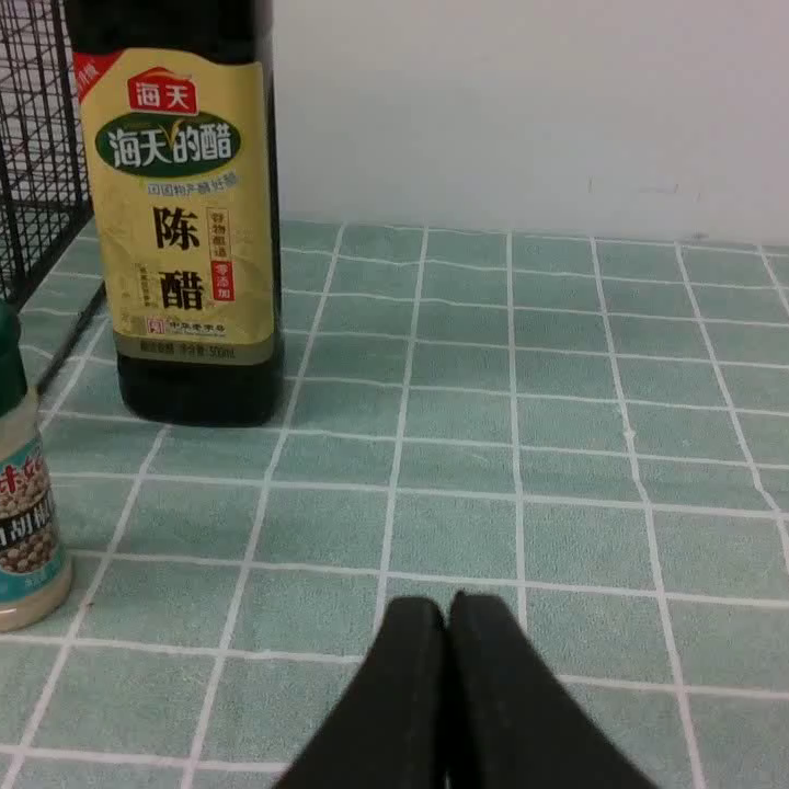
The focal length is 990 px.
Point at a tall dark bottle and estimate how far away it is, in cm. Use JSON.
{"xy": [171, 61], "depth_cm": 33.1}
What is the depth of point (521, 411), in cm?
44.1
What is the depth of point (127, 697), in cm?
30.3
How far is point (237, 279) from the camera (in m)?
0.38
